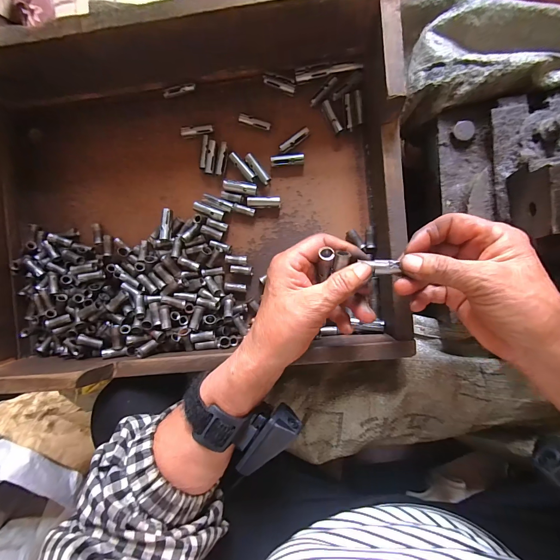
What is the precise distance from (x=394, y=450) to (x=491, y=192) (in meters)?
0.483

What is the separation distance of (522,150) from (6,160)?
544 millimetres

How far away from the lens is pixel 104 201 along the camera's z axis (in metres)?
0.372

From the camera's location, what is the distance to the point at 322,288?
0.775 ft

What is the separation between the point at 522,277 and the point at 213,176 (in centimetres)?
30.2

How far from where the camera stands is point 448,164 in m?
0.302

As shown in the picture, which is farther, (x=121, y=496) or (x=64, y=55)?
(x=64, y=55)

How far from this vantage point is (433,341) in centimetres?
34.6

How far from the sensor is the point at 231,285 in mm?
344

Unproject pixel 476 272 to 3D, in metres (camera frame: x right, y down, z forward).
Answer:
(0.135, -0.005, 0.211)

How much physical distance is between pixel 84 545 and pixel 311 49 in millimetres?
485

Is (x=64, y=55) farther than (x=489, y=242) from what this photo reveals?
Yes

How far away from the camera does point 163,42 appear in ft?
1.084

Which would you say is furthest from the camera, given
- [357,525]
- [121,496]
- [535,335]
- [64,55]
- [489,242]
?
[64,55]

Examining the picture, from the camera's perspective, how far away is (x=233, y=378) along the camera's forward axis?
245 millimetres

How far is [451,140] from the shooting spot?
29.9 cm

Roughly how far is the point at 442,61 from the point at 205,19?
0.241 m

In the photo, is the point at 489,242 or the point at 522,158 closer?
the point at 489,242

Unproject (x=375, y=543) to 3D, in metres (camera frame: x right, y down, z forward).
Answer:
(0.086, 0.239, 0.278)

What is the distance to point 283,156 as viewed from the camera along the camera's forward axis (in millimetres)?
342

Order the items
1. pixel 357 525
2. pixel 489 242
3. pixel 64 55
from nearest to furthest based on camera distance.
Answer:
pixel 489 242 < pixel 357 525 < pixel 64 55

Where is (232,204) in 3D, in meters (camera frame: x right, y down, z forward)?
(-0.054, -0.085, 0.345)

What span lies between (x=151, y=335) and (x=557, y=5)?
1.579ft
